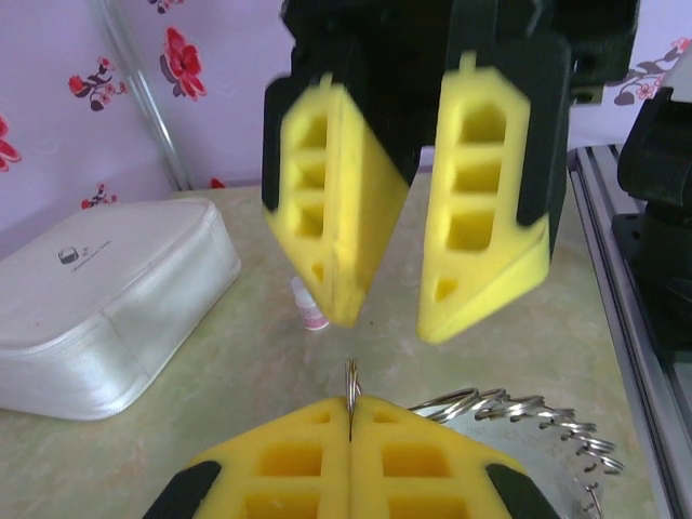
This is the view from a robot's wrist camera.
Input: am i right that pixel <223, 396> is further from camera than pixel <608, 135>
Output: No.
Input: Does the gap between the lens and pixel <622, 207> exceed 10 inches?
Output: Yes.
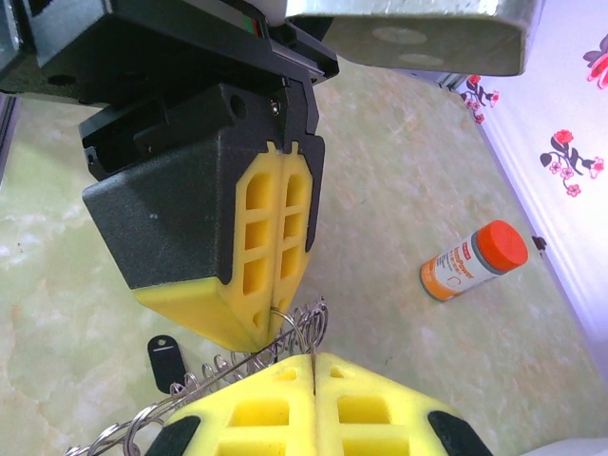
Input: am i right that pixel <148, 117> is further from camera than pixel <399, 127>
Output: No.
Input: Does the gap between the lens and pixel <514, 111> exceed 10 inches?
Output: Yes.
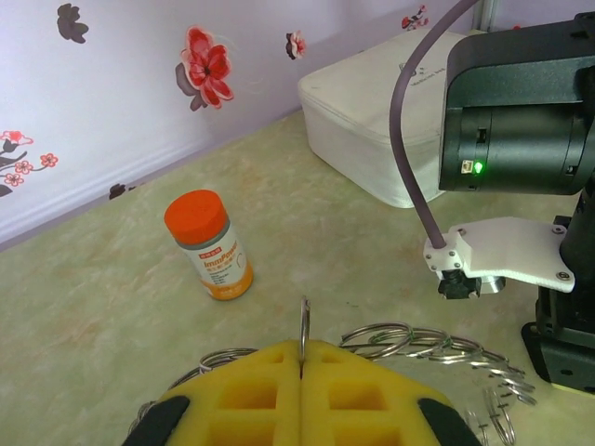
Input: am i right that pixel <572, 116> is further from camera than pixel <277, 89>
Output: No.
Input: Does the gap between the lens and pixel <271, 226> exceed 40 inches?
Output: No.
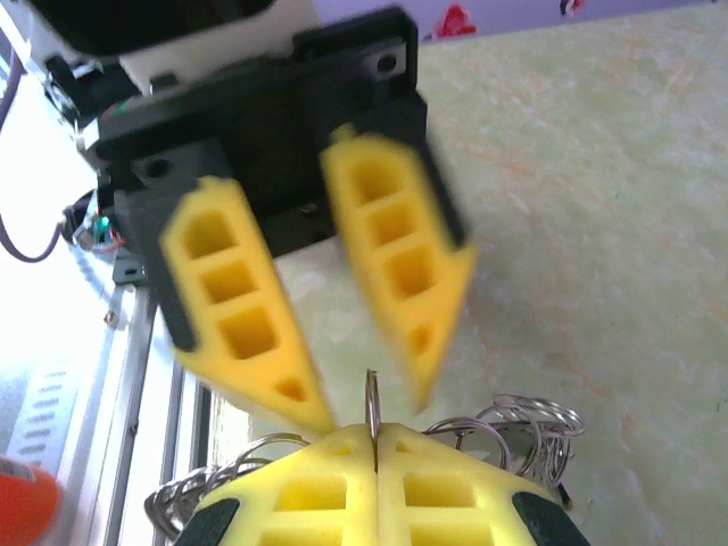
Input: am i right that pixel <362, 163> is further from camera than pixel <346, 387>
Output: No.
Input: Does the gap between the lens and pixel <650, 304> exceed 30 inches?
Output: No.
